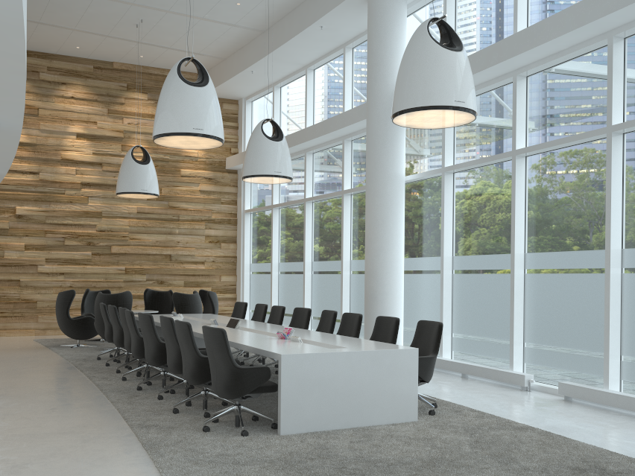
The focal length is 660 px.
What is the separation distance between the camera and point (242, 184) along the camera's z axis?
57.3ft

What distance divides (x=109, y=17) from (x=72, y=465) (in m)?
11.1

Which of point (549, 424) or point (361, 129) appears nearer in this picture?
point (549, 424)

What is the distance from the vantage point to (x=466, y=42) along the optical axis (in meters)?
10.5

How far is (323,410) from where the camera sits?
602 cm

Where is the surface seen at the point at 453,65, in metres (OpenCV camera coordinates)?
(1.34, -1.69, 6.66)

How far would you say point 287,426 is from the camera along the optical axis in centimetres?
585

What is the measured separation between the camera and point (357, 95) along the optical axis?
13.4 metres

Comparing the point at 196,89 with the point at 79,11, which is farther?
the point at 79,11

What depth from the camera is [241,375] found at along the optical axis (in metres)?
5.82

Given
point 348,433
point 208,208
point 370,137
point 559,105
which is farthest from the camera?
point 208,208

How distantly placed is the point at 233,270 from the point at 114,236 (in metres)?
3.20

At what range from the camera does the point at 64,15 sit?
535 inches

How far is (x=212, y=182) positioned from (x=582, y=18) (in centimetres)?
1129

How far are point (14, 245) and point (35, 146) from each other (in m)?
2.39

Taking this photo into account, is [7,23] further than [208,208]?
No

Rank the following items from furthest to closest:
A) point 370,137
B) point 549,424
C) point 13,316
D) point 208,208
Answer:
point 208,208 > point 13,316 > point 370,137 > point 549,424

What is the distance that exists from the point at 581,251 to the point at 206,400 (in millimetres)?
4862

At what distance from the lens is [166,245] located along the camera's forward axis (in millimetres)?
16767

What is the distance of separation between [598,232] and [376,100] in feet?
14.7

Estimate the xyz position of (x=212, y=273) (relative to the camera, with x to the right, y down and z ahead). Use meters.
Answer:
(-2.74, 0.94, 17.21)

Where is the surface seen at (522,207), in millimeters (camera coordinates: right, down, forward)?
(2799, -410, 9134)

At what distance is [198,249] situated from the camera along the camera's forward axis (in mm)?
17126
